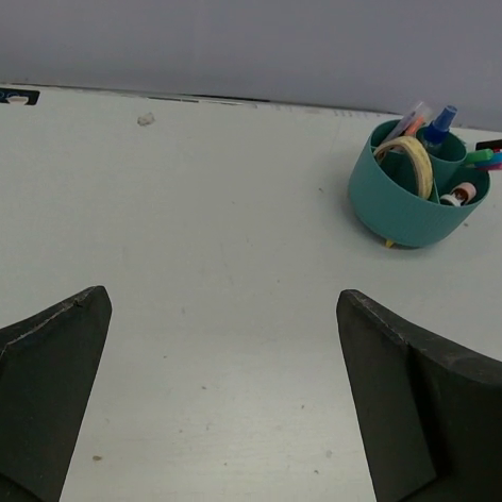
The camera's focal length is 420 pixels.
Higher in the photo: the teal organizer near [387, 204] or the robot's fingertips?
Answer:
The teal organizer near [387, 204].
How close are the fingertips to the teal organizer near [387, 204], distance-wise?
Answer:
375mm.
